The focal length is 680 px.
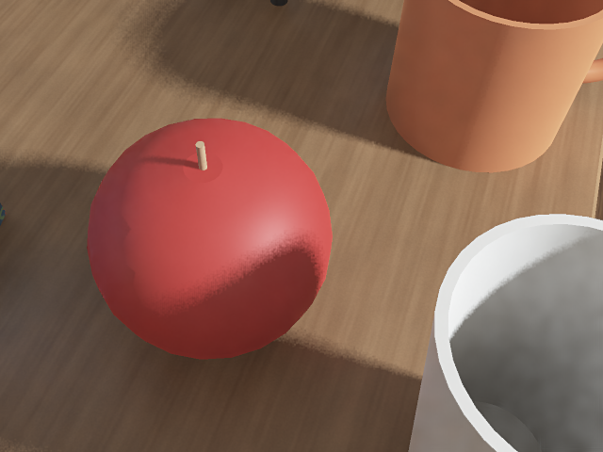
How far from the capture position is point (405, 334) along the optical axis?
0.257 meters

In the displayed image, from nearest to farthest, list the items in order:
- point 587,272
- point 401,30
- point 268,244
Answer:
1. point 587,272
2. point 268,244
3. point 401,30

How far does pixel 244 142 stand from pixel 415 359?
10.4 centimetres

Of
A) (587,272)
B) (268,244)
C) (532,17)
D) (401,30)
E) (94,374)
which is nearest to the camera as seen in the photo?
(587,272)

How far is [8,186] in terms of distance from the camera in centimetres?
29.0

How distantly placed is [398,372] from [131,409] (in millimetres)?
96

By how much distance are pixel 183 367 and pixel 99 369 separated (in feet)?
0.099

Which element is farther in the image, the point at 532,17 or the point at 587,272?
the point at 532,17

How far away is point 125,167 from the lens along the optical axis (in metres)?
0.210

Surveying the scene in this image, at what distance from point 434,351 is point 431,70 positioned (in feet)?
0.505

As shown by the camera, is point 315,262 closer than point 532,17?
Yes

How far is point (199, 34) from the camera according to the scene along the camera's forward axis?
35.0 centimetres

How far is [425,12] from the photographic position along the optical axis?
0.260m

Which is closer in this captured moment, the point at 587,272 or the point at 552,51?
the point at 587,272

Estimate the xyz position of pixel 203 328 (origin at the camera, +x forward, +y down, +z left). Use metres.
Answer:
(0.203, 0.031, 0.029)

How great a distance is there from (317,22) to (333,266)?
5.93 inches

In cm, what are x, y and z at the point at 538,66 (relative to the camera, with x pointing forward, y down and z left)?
(25.3, -5.9, -8.8)

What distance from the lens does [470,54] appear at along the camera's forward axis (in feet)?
0.836

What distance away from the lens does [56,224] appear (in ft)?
0.919

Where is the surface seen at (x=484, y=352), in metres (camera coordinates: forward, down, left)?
(0.213, 0.040, -0.057)

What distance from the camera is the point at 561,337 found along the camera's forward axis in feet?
0.655

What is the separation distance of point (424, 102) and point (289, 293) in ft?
0.398

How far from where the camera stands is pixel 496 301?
19.0 cm
